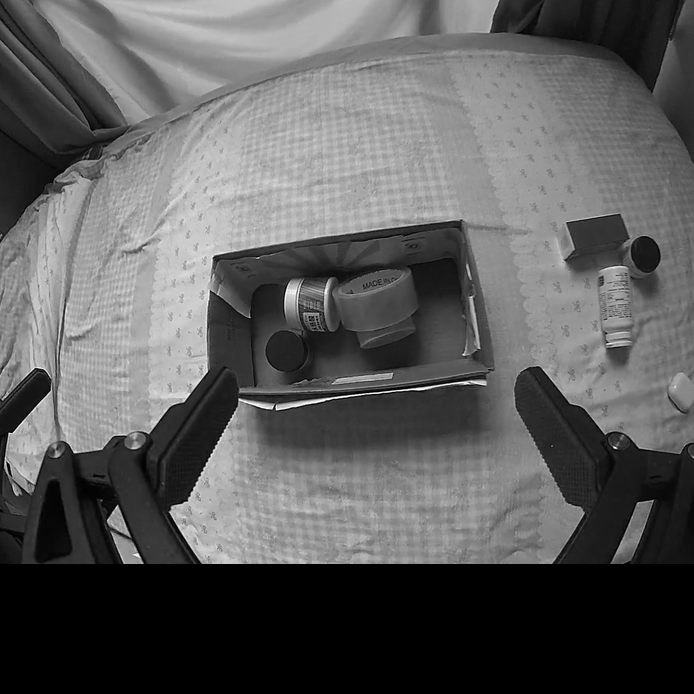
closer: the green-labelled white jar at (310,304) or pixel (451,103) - the green-labelled white jar at (310,304)
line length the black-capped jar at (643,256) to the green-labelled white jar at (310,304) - 0.453m
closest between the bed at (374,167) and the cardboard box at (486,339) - the cardboard box
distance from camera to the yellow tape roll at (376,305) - 0.345m
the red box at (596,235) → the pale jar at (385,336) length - 0.312m
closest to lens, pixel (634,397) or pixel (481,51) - pixel (634,397)
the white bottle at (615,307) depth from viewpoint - 0.311m
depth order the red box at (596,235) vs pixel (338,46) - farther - pixel (338,46)
